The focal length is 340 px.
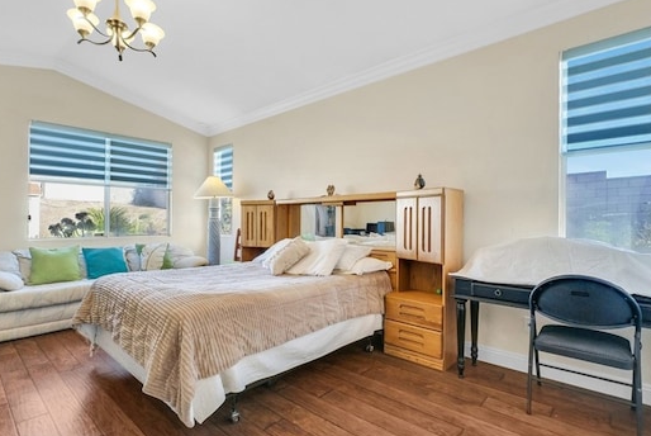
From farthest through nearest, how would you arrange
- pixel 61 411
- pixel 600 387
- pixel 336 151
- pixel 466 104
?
pixel 336 151, pixel 466 104, pixel 600 387, pixel 61 411

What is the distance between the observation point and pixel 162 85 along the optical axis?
14.9 ft

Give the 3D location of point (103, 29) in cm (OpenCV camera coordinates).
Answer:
(-236, -199, 355)

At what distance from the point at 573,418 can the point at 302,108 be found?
3.97m

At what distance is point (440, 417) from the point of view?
2.15 meters

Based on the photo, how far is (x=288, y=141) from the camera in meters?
4.66

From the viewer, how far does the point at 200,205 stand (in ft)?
19.1

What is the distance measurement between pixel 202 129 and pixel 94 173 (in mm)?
1817

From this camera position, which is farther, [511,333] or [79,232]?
[79,232]

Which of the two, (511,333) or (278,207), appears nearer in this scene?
(511,333)

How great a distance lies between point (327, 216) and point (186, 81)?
8.34ft

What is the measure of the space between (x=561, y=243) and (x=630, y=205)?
0.52 m

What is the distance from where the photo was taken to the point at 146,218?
17.1 ft

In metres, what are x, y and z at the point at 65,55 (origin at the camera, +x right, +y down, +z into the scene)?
(-3.20, -1.99, 4.07)

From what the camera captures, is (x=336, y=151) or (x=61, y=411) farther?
(x=336, y=151)

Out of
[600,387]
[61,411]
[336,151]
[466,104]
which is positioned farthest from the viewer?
[336,151]

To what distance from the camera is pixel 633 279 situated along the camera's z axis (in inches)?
85.7

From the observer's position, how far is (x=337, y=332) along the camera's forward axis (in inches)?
107

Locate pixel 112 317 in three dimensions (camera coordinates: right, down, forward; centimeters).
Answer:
(-151, 70, 232)

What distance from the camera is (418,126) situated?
347cm

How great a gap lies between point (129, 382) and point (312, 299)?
150cm

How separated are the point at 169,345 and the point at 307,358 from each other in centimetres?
105

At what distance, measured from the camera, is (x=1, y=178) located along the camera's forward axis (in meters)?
3.88
